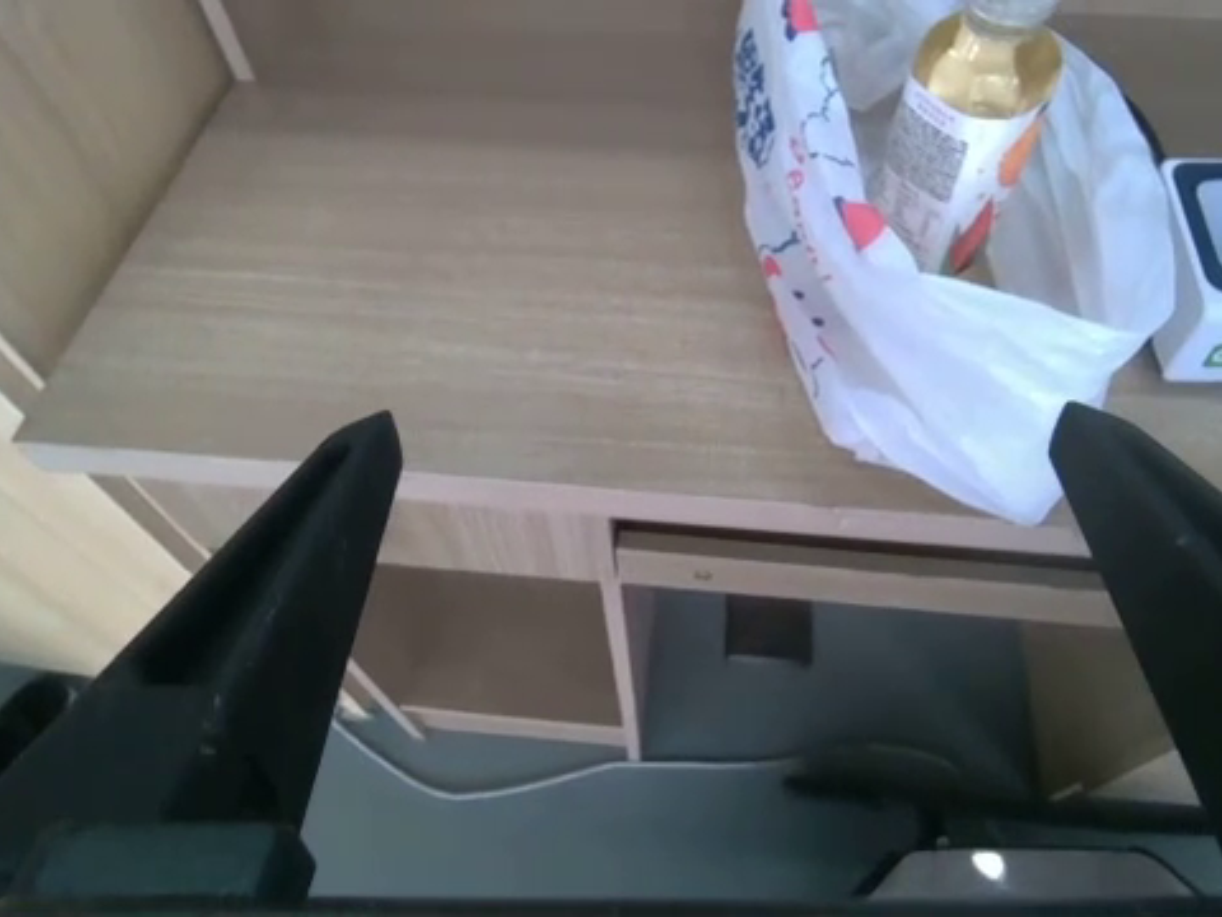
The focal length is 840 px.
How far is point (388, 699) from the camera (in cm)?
88.6
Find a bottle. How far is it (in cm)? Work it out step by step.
Position in the image: (981, 87)
Edge pixels: (899, 102), (1033, 151)
Apparent size = sqrt((1033 - 899)**2 + (151 - 102)**2) = 143 px
Actual size ~ 6.9 cm
Distance from the camera = focal length * actual size / apparent size = 840 * 6.9 / 143 = 40.5 cm
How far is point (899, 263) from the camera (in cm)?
33.6
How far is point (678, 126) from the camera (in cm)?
56.6
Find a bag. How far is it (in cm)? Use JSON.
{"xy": [945, 365], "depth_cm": 34.4}
